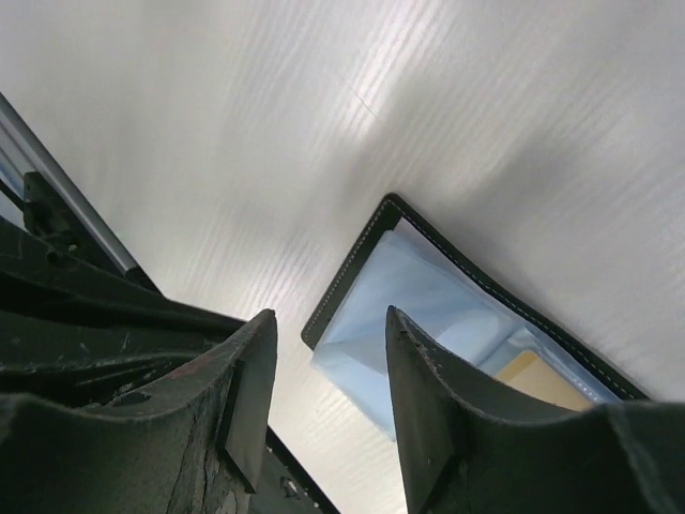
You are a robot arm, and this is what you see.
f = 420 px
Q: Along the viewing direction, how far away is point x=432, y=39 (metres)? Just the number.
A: 0.154
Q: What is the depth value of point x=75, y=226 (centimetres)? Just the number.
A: 35.5
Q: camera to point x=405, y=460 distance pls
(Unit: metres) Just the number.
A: 0.107
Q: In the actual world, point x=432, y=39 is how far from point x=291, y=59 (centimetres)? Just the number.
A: 6.9
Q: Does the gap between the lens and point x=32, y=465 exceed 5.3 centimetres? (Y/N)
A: N
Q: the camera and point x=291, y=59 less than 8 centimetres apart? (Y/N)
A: N
